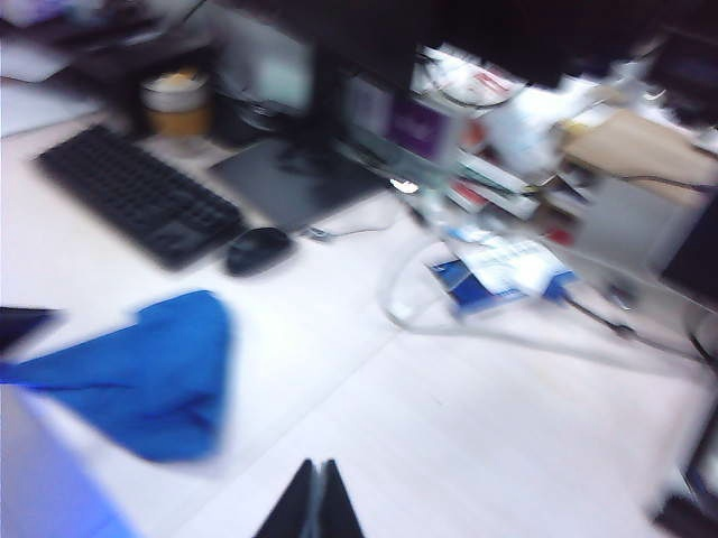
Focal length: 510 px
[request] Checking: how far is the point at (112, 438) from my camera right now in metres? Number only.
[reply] 0.509
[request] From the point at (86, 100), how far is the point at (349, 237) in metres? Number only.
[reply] 0.640
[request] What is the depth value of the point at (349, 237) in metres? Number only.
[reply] 0.770
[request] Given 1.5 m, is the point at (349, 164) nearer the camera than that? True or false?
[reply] True
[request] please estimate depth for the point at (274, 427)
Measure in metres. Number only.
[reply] 0.537
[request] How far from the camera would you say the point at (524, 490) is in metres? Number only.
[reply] 0.507
